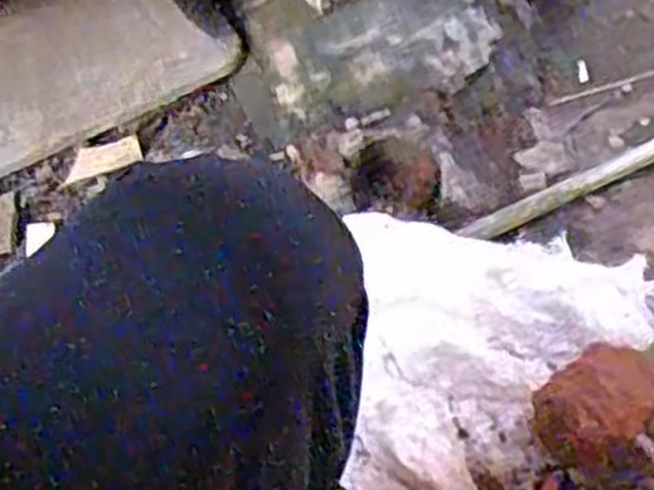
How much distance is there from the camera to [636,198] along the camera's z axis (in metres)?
0.91

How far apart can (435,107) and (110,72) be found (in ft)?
1.06

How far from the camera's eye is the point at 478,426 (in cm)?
79.8

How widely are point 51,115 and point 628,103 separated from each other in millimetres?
601

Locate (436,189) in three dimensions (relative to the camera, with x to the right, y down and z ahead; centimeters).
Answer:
(10.5, -5.4, 87.8)

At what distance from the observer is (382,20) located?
906 millimetres

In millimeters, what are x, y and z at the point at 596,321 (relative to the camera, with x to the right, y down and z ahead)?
(235, 66, 806)

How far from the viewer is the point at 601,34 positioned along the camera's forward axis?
3.359 ft

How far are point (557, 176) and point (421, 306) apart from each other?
0.21m

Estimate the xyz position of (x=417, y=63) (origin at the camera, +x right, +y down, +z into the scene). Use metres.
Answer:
(0.091, -0.184, 0.909)

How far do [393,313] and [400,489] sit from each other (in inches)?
5.81

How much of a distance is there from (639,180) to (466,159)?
0.18m

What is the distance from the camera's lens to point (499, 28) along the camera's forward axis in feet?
3.17

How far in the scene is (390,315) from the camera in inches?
31.75

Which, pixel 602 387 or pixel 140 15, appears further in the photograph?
pixel 140 15

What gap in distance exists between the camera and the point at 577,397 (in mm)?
762

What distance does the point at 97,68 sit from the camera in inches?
34.42

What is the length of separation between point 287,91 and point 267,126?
0.04 meters

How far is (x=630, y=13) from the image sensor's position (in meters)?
1.05
